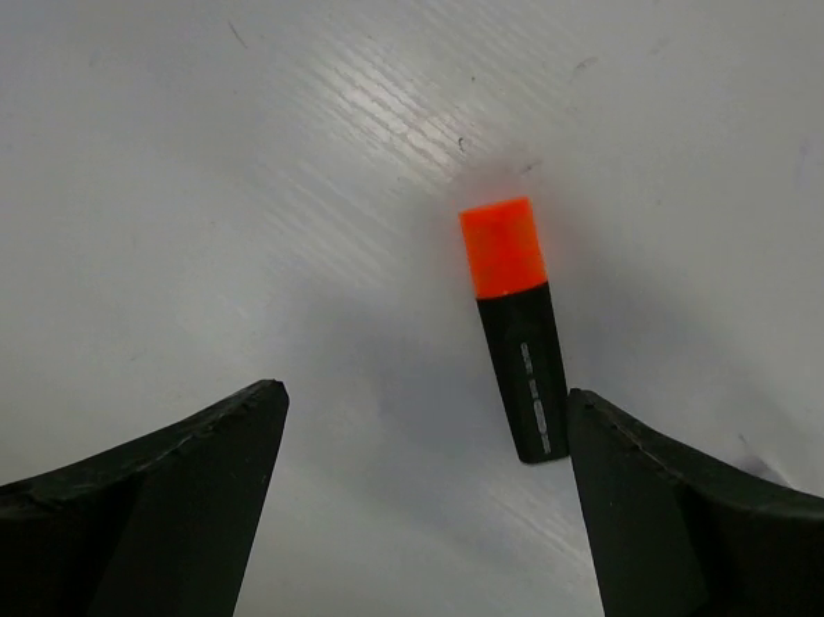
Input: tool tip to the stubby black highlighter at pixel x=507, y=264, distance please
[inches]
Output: ~2.8 inches
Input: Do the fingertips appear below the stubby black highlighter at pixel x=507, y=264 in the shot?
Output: yes
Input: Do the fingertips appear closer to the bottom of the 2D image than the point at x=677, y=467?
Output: no
